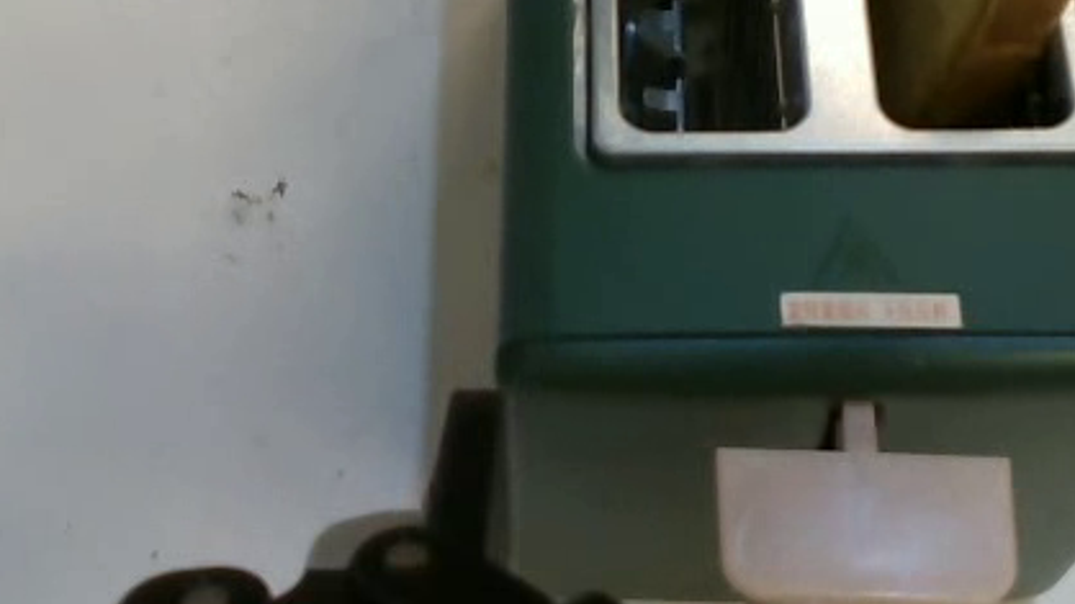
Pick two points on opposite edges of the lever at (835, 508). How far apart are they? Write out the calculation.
True span ≈ 5.1 cm
Edge pixels: (716, 510), (1014, 505)
Span in the image = sqrt((1014 - 716)^2 + (510 - 505)^2) = 298 px
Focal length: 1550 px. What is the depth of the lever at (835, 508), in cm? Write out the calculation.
Distance from the camera = focal length * true span / span in the image = 1550 * 5.1 / 298 = 26.5 cm
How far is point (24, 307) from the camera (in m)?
0.45
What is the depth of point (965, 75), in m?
0.30
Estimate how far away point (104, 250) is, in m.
0.46
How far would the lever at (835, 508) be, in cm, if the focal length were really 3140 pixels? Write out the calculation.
Distance from the camera = focal length * true span / span in the image = 3140 * 5.1 / 298 = 53.7 cm
